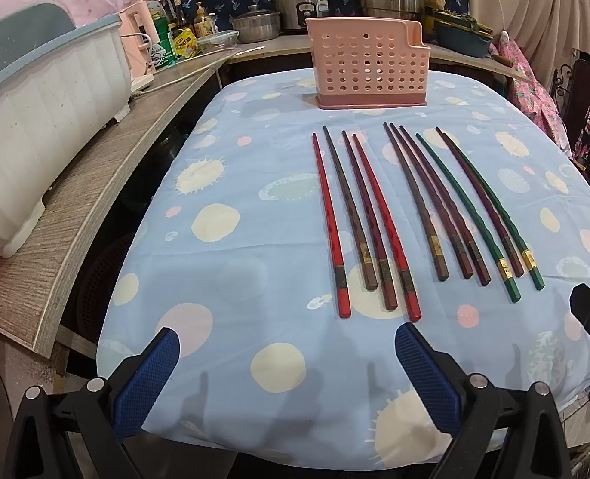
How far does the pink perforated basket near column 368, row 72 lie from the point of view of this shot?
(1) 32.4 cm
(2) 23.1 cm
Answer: 1
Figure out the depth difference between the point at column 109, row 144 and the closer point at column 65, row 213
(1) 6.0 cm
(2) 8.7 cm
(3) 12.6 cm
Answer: 2
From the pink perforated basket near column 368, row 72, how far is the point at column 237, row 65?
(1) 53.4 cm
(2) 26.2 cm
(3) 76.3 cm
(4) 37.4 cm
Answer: 1
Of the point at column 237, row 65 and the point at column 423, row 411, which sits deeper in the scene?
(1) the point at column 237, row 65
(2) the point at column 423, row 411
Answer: 1
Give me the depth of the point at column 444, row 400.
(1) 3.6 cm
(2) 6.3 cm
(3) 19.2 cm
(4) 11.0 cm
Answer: 2
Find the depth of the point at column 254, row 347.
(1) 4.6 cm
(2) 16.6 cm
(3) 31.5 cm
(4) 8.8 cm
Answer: 2
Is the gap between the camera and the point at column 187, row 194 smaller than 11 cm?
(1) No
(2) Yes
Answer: 1
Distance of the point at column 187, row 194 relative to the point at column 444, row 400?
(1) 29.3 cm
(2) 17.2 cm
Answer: 1
